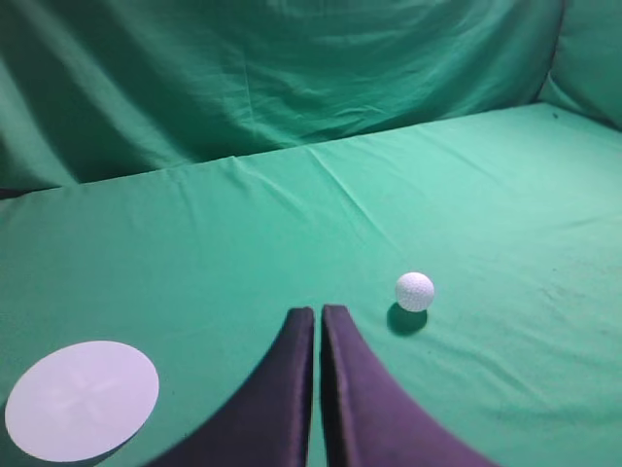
| sensor-to-flat white round plate at pixel column 83, row 400 distance (inches) | 16.0 |
| the spot at pixel column 280, row 201 depth (from camera) (inches) | 27.0 |
| the spot at pixel column 150, row 38 → the flat white round plate at pixel column 83, row 400 length (inches) | 19.5 |
| depth to the spot at pixel column 412, row 323 (inches) | 19.2 |
